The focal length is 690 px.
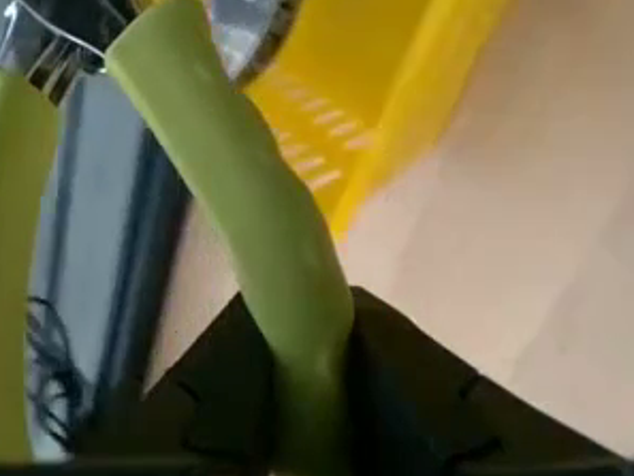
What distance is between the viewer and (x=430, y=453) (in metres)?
0.07

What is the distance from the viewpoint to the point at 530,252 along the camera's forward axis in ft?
0.70

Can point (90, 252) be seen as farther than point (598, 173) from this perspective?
Yes

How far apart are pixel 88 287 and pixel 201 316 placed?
0.07 metres

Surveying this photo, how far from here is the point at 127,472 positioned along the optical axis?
3.5cm

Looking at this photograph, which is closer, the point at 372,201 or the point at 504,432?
the point at 504,432

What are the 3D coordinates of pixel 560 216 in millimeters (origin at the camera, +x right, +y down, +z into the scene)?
(68, -6, 204)

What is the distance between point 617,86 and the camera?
0.608ft

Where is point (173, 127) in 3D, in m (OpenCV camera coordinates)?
(-0.019, -0.015, 0.091)

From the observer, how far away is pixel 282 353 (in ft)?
0.29

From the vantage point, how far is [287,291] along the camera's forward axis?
0.09m

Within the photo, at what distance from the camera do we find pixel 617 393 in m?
0.21

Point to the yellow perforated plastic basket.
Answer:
[419, 35]

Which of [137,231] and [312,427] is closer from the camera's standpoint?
[312,427]

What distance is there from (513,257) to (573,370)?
0.120ft

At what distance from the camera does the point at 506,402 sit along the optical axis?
0.07m

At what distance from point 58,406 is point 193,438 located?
342 mm

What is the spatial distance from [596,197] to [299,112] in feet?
0.30
